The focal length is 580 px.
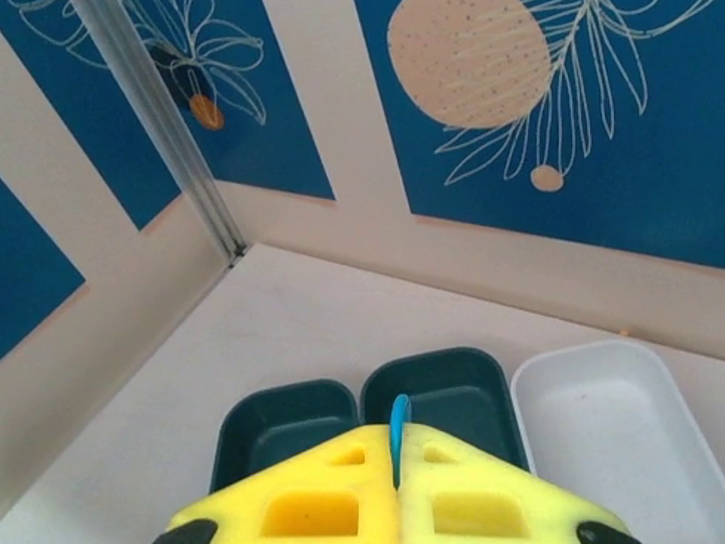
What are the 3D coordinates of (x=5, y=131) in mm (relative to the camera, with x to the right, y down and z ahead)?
(-439, -174, 724)

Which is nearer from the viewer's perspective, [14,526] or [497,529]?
[497,529]

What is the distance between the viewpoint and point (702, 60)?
0.449m

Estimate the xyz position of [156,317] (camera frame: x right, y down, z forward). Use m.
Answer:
(-0.339, 0.075, 0.978)

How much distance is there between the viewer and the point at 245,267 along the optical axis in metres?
0.992

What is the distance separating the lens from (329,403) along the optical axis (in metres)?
0.713

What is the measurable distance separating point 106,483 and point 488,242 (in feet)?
1.879

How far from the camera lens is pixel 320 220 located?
895 millimetres

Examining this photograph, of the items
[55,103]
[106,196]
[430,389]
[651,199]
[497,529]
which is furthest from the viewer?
[106,196]

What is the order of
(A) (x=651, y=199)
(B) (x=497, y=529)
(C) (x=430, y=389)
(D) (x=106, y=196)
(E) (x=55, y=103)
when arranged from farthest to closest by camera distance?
1. (D) (x=106, y=196)
2. (E) (x=55, y=103)
3. (C) (x=430, y=389)
4. (A) (x=651, y=199)
5. (B) (x=497, y=529)

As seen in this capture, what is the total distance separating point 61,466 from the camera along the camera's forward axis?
796mm

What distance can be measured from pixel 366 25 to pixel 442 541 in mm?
606

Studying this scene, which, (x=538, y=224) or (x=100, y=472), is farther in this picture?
(x=100, y=472)

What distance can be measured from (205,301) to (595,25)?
0.707 m

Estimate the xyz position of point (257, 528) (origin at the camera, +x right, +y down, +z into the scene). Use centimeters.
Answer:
(-1.1, 2.8, 6.5)

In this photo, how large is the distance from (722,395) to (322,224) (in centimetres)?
57.2

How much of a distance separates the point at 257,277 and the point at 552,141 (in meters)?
0.549

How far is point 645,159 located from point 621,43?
11.9cm

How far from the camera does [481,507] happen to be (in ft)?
0.239

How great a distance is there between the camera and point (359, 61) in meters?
0.635

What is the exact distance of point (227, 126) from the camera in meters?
0.847

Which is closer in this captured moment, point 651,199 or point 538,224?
point 651,199

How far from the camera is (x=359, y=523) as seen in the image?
0.067 m
